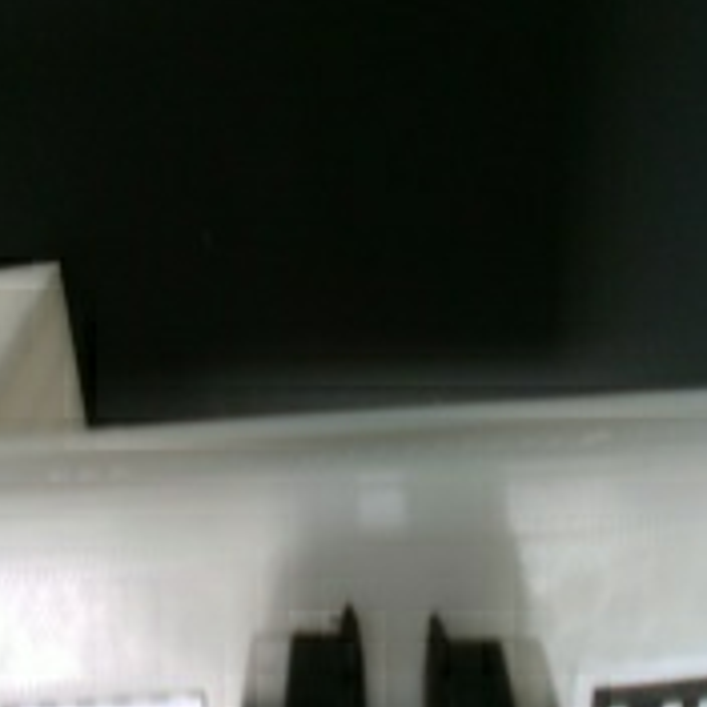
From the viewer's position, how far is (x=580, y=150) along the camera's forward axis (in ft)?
0.425

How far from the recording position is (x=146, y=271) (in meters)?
0.132

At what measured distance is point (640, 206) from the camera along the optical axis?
133mm

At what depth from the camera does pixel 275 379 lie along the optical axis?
0.140 metres

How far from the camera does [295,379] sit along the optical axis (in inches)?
5.50

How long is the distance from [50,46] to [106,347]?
36mm

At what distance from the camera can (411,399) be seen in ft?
0.468

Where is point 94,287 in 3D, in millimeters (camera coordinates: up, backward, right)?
(8, -133, -54)

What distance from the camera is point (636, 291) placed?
13.8 centimetres

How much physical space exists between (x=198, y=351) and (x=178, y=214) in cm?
1.8

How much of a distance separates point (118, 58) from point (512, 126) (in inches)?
3.04

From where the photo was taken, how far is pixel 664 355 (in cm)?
14.2

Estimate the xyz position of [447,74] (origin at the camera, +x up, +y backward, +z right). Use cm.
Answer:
(3.1, -12.4, 1.9)

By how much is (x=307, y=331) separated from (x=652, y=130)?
0.075 m

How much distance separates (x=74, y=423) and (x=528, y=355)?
0.098 metres

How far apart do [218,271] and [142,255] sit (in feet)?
0.051

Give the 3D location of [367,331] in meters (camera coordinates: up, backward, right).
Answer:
(0.003, -0.138, 0.003)

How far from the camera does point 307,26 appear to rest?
4.77 inches
